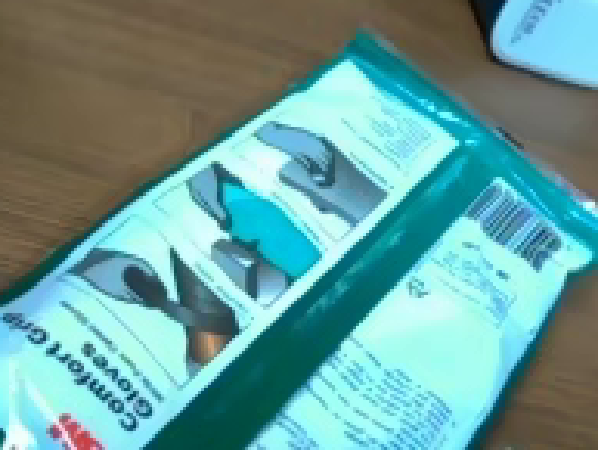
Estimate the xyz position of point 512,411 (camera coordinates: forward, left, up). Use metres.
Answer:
(0.359, -0.074, -0.066)

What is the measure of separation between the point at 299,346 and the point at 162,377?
0.166 feet

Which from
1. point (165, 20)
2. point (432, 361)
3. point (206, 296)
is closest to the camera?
point (206, 296)

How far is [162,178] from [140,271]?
0.047 metres

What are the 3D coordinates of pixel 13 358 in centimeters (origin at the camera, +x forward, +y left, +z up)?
(26.5, 7.7, -3.6)

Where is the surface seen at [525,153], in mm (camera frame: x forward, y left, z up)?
(471, -101, 32)

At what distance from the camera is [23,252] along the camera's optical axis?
0.307m

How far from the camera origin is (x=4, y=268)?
0.300m

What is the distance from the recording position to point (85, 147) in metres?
0.348

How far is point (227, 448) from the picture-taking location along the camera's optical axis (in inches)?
10.96

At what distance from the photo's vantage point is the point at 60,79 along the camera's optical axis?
0.364 metres

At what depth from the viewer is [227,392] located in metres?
0.290

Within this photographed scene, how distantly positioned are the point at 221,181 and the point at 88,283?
0.075 meters

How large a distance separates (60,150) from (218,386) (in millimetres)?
106

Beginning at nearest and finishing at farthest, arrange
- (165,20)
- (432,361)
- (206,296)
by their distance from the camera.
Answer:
(206,296) → (432,361) → (165,20)

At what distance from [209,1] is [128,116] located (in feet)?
0.306

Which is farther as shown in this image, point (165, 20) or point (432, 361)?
point (165, 20)

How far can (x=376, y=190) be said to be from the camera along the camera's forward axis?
0.379 metres

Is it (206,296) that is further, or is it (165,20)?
(165,20)

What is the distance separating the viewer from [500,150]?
426 millimetres

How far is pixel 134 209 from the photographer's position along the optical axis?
1.055 ft

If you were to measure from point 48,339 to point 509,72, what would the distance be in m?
0.313
